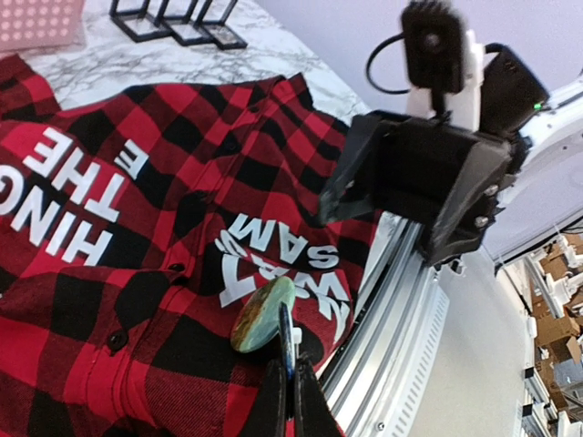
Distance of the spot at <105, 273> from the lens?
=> Roughly 178 millimetres from the viewpoint.
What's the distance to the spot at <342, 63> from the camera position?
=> About 704 millimetres.
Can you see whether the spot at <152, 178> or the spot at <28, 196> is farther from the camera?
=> It's the spot at <152, 178>.
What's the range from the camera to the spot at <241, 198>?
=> It's 297 millimetres away.
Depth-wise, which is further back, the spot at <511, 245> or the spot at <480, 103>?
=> The spot at <511, 245> is the farther one.
